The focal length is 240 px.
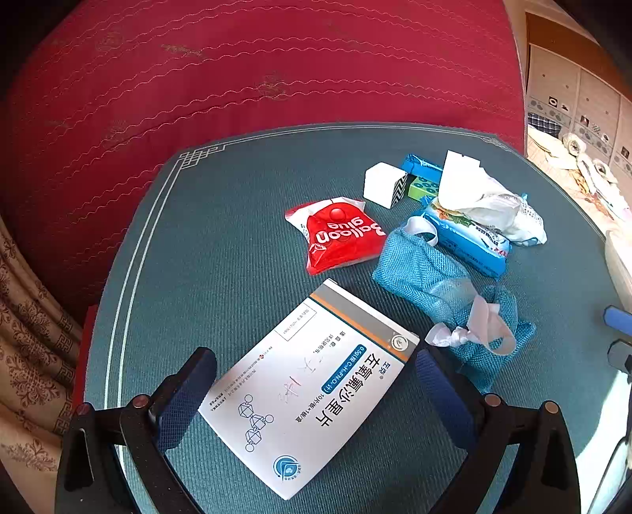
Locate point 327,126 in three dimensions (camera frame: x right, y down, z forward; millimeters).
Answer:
(18, -268, 373)

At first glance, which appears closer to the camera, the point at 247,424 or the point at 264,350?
the point at 247,424

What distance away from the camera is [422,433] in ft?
0.330

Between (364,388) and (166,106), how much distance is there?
485 millimetres

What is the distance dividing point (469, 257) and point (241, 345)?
0.576 ft

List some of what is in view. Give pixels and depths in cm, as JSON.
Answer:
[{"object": "teal table mat", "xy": [237, 237], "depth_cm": 19.6}, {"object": "white cube", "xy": [381, 184], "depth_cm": 20.1}, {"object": "crumpled white bag", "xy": [486, 202], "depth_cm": 14.6}, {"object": "blue snack packet", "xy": [466, 241], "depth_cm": 16.0}, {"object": "white medicine box", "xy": [308, 395], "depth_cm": 9.9}, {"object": "red Balloon glue packet", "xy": [340, 237], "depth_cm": 15.3}]

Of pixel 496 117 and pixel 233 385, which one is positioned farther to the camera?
pixel 496 117

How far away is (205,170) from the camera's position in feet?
0.931

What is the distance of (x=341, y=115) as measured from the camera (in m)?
0.410

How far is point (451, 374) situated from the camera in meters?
0.078

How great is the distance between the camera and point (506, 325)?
0.077 m

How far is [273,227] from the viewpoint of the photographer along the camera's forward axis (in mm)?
202

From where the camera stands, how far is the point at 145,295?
16.0 cm

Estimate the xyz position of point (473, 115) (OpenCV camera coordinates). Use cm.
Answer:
(43.3, -45.1, 46.1)

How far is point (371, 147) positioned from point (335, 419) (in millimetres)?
338

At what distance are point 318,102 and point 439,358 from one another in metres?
0.476

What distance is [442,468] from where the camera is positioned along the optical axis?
0.086 metres

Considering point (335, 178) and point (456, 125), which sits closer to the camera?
point (335, 178)
